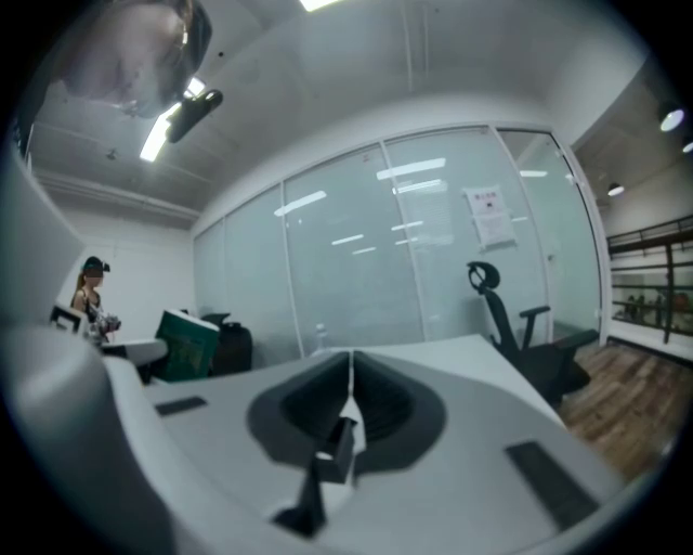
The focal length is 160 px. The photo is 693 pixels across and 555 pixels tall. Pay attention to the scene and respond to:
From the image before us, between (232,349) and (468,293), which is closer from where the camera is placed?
(232,349)

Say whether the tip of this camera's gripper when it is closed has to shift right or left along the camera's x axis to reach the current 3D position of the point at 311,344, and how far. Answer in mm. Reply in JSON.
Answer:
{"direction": "left", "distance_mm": 345}

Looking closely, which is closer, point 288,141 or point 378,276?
point 378,276

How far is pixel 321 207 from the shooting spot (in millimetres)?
1399

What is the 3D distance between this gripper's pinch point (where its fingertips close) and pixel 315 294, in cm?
131.7

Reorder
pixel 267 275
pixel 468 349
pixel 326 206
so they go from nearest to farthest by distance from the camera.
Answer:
pixel 468 349
pixel 326 206
pixel 267 275

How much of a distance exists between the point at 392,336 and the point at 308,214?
1290 mm

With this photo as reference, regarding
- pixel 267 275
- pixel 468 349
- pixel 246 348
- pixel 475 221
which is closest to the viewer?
pixel 468 349

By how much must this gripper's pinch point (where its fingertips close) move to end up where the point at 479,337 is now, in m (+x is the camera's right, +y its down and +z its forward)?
(0.684, 0.274, 0.585)

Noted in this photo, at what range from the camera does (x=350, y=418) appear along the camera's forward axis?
0.304 metres

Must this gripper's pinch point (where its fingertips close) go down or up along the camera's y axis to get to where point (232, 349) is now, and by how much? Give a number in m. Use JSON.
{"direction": "down", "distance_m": 0.352}

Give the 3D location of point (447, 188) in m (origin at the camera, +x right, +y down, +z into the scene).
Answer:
(0.756, -0.677, 1.061)

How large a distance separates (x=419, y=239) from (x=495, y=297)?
2.221 feet

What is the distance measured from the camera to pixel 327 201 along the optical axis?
1.380m

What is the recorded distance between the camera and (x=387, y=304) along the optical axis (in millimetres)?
1193

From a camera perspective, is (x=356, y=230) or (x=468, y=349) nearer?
(x=468, y=349)

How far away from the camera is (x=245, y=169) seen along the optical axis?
1832 mm

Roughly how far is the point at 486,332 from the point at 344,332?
109.8cm

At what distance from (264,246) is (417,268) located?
1.498 meters

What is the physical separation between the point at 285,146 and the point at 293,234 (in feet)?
3.987

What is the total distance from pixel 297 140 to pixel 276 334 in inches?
86.88

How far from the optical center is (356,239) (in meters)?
1.283

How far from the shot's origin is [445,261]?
1067 mm

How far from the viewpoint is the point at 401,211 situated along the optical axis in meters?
1.174

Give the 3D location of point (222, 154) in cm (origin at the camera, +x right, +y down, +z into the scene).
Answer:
(-207.6, -196.9, 186.9)

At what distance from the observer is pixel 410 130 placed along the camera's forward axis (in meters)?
1.124

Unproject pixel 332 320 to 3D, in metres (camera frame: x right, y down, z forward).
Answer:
(-0.143, 0.376, 1.329)
